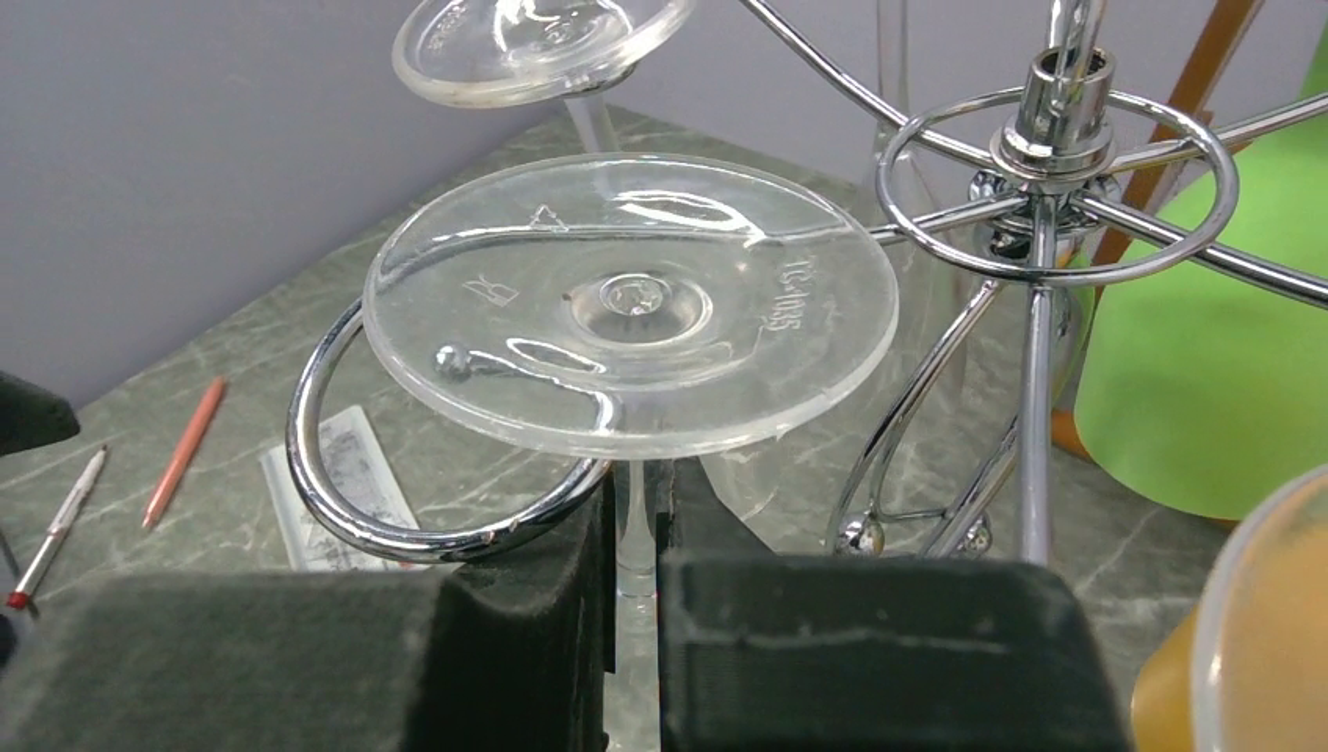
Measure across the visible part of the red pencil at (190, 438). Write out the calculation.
True size: about 13.9 cm
Edges: (146, 528), (221, 378)
Size in the image = sqrt((221 - 146)^2 + (528 - 378)^2) = 168 px
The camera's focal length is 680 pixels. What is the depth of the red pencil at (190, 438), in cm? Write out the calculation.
Distance from the camera = focal length * true size / size in the image = 680 * 13.9 / 168 = 56.3 cm
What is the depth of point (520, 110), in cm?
82.2
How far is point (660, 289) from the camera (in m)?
0.117
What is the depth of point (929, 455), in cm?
45.6
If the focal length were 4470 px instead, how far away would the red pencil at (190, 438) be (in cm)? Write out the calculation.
Distance from the camera = focal length * true size / size in the image = 4470 * 13.9 / 168 = 369.8 cm
